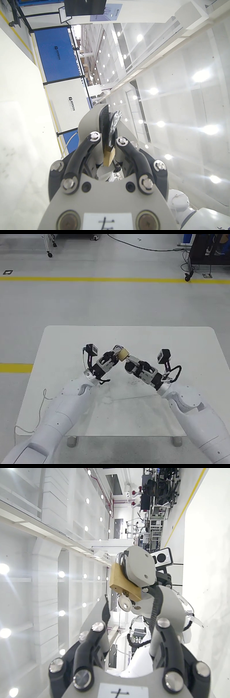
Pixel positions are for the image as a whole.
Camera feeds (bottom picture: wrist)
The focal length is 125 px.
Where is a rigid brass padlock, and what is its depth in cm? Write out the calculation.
Location: (122, 580)
Opposite edges: (110, 571), (136, 601)
Size in the image = sqrt((136 - 110)**2 + (601 - 571)**2) = 40 px
True size ~ 5.5 cm
Distance = focal length * true size / size in the image = 125 * 5.5 / 40 = 17.2 cm
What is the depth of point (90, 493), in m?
5.581
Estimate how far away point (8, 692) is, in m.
2.712
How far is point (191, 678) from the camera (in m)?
0.074
